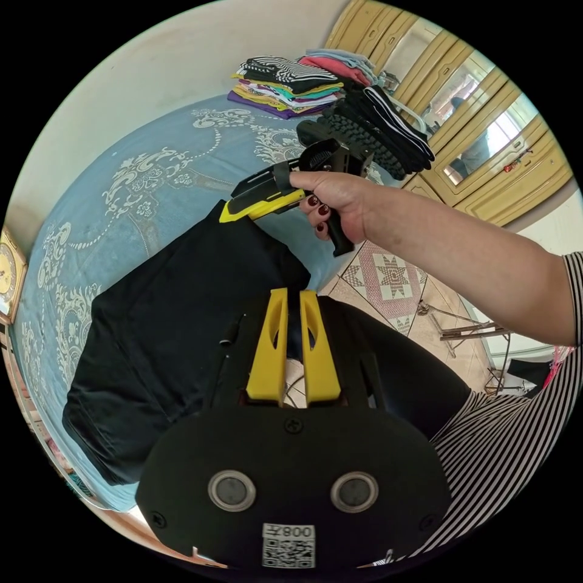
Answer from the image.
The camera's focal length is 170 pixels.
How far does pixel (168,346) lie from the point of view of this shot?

190 mm.

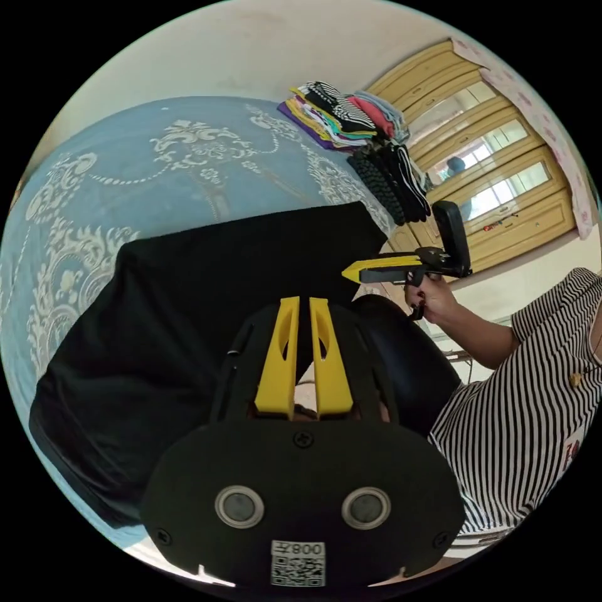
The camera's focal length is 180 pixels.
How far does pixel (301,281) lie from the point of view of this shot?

276 mm.

